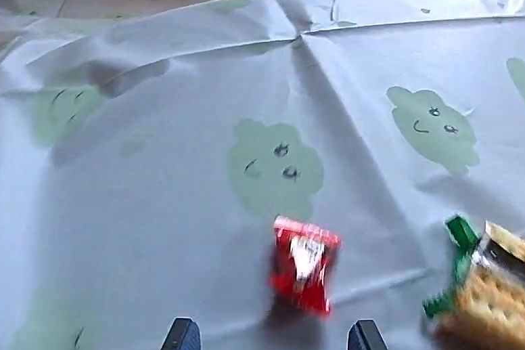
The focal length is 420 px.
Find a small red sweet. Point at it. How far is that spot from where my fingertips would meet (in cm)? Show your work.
Where the fingertips would meet: at (270, 328), depth ≈ 13.1 cm
Small red sweet: at (303, 246), depth ≈ 16.1 cm
Ahead = object depth - fingertip depth = 16.1 - 13.1 = 3.0 cm
Right of the fingertips ≈ 1.3 cm
Down from the fingertips ≈ -2.4 cm
Distance = √(ahead² + right² + down²) = √(3.0² + 1.3² + (-2.4)²) = 4.1 cm
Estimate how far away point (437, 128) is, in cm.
20.7
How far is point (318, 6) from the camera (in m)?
0.266
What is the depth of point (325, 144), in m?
0.203
